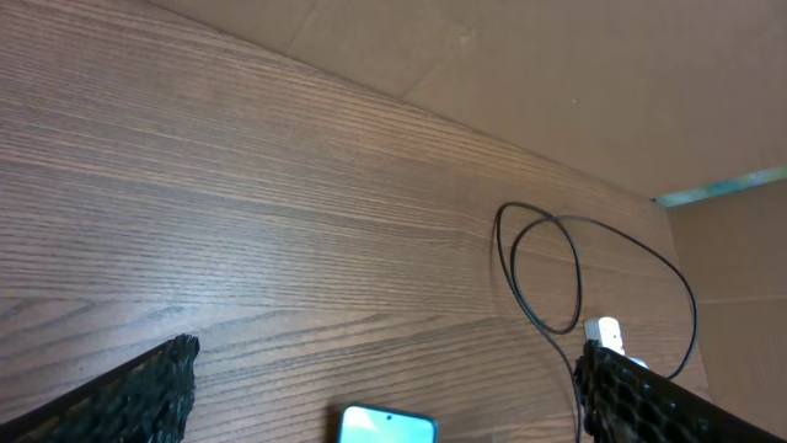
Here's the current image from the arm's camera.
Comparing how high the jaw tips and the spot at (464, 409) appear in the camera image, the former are higher.
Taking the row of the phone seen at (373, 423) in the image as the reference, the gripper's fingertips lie above it.
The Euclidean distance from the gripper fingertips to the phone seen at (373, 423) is 29.0 cm.
